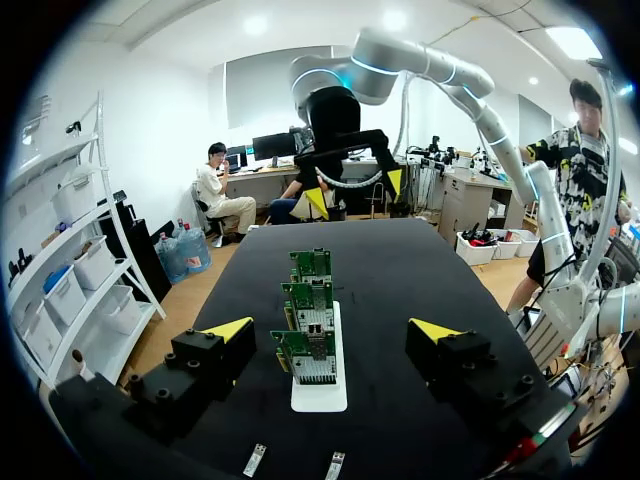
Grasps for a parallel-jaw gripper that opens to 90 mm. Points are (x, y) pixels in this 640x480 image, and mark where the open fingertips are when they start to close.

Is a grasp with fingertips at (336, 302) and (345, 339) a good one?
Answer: No

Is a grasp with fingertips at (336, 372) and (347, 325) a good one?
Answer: No

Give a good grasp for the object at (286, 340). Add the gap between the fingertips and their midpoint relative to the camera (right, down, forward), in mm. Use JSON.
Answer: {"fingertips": [[264, 341], [344, 334]], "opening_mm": 85, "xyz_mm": [-27, 99, 203]}

